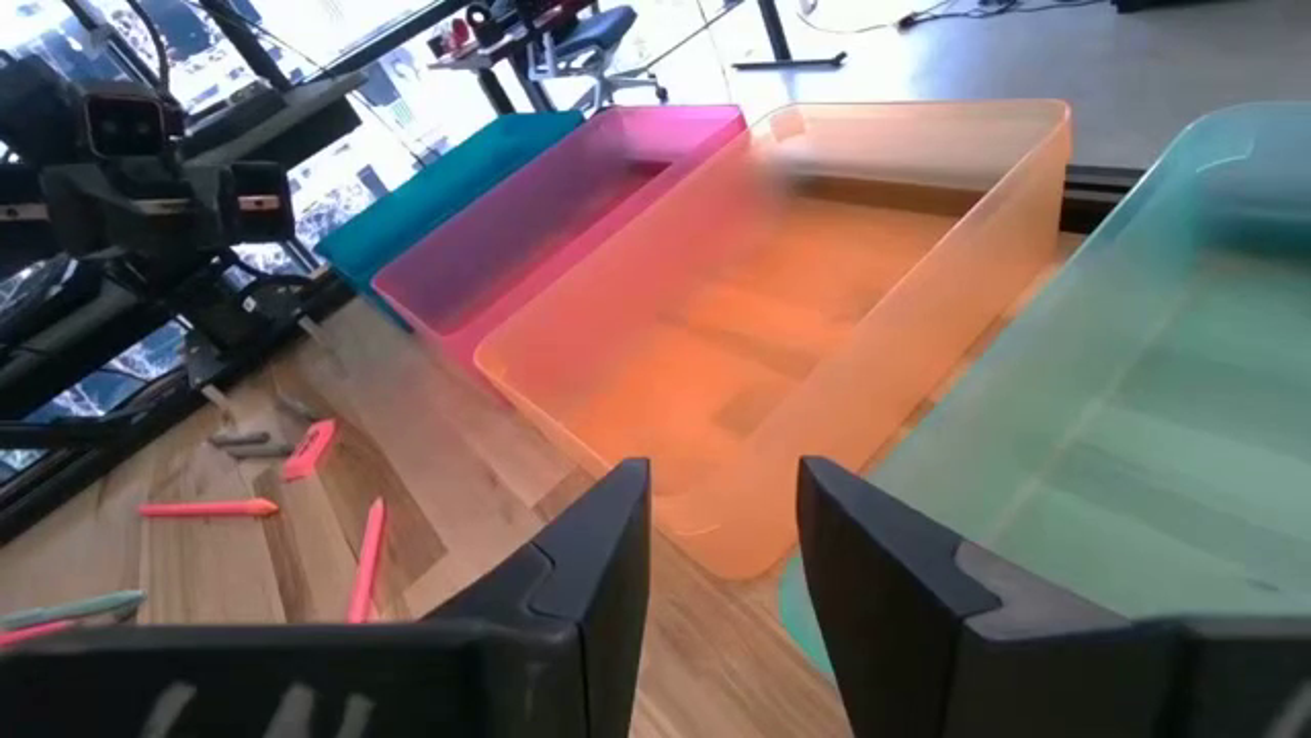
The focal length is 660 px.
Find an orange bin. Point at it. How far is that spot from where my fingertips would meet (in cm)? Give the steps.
Where the fingertips would meet: at (733, 484), depth ≈ 10.9 cm
Orange bin: at (744, 341), depth ≈ 36.9 cm
Forward = object depth − fingertip depth = 36.9 − 10.9 = 26.0 cm
Right of the fingertips ≈ 3.1 cm
Down from the fingertips ≈ -3.5 cm
Distance = √(forward² + right² + down²) = √(26.0² + 3.1² + (-3.5)²) = 26.4 cm
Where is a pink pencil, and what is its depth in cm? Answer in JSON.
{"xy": [361, 593], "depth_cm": 34.1}
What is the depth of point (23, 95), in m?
0.418
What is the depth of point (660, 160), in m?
0.569
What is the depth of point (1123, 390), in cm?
25.3
